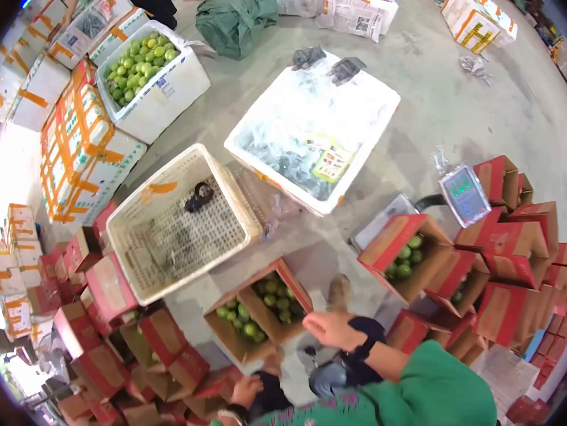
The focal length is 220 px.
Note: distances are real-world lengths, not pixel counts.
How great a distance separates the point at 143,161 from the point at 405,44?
182.8 centimetres

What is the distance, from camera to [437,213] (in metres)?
0.93

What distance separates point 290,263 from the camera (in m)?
0.98

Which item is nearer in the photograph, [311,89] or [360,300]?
[311,89]

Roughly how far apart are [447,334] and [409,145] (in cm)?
94.4

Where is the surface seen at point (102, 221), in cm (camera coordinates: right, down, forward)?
(-96.8, 5.1, 86.4)

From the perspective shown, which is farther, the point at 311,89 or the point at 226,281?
the point at 226,281

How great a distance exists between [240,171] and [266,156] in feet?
0.89

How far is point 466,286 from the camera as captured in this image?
699 mm

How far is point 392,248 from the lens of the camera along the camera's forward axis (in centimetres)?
64.1

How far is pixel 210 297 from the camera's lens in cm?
94.4

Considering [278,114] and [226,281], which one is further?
[226,281]

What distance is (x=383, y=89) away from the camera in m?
0.73

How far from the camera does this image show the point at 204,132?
1030 mm

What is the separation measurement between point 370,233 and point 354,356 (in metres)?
0.60

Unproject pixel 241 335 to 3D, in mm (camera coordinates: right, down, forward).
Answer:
(-180, 518, 812)

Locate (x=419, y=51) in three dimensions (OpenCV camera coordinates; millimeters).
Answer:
(894, -1061, 927)

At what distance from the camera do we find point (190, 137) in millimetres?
1041

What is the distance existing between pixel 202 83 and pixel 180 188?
1.642ft

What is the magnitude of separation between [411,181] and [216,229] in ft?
3.22

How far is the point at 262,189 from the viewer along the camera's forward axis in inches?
38.85
